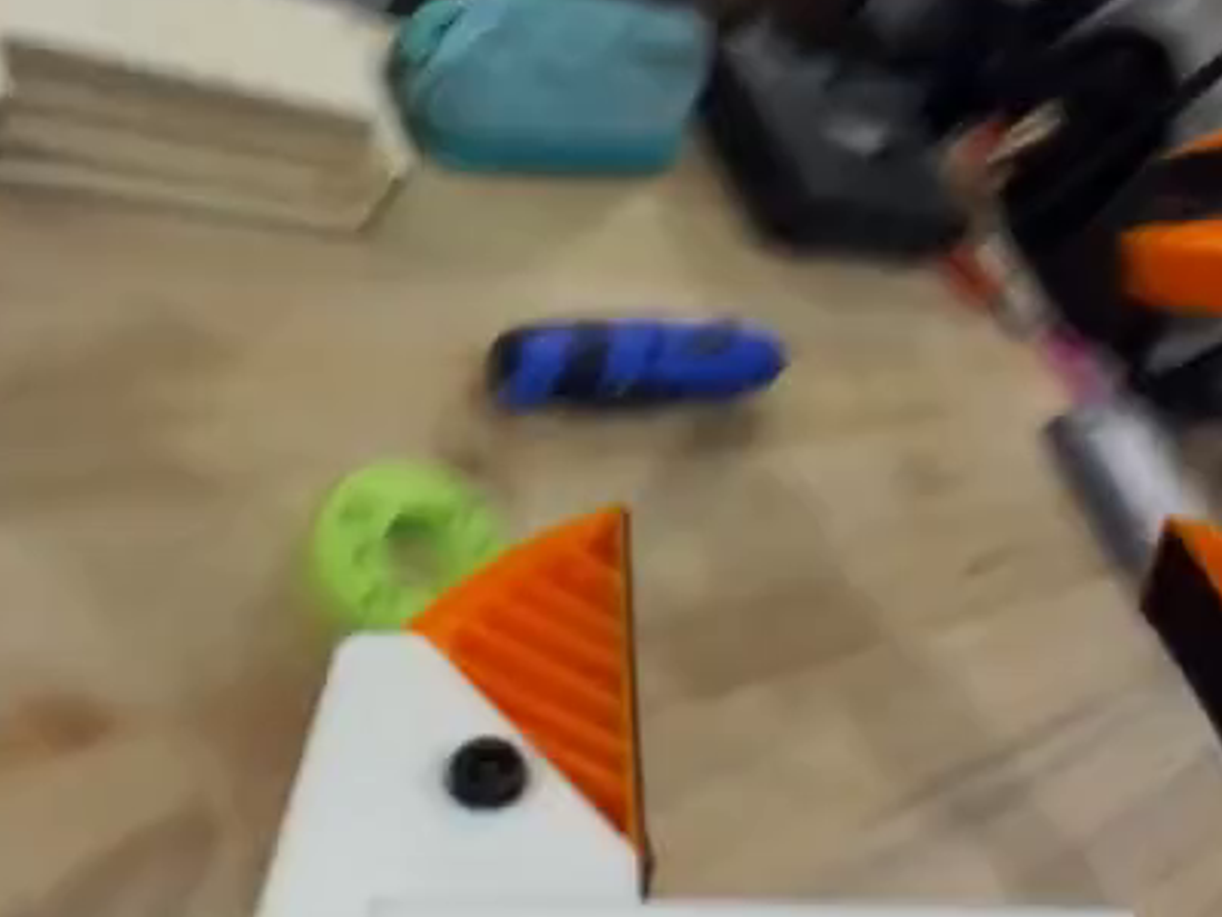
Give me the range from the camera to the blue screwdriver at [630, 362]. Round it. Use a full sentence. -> From the viewpoint of this photo, the blue screwdriver at [630, 362] is 0.59 m away.
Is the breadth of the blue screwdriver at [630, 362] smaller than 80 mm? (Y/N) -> Y
